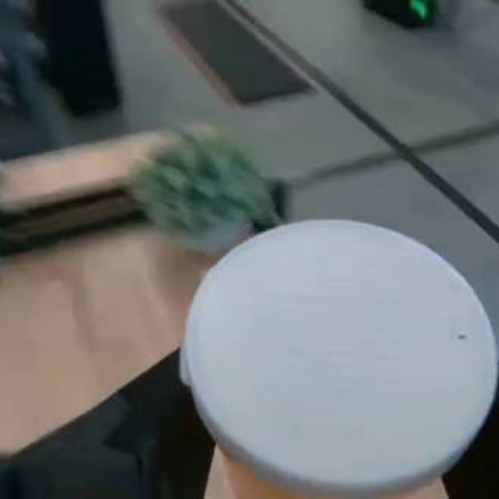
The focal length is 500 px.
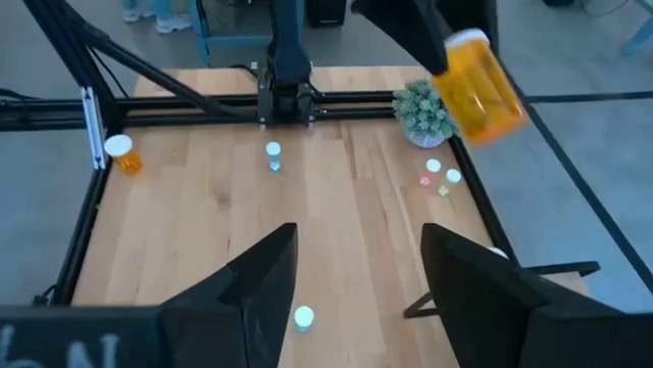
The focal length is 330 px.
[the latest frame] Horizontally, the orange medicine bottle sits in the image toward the right.
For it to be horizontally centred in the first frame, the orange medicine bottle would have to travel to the left.
